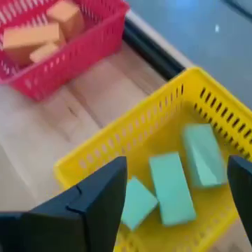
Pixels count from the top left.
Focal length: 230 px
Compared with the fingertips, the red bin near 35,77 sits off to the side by 0.136 metres left.
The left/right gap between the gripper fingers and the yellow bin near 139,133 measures 0.029 metres left.
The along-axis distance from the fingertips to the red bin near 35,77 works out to 0.137 metres.
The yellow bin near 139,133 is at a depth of 0.222 metres.
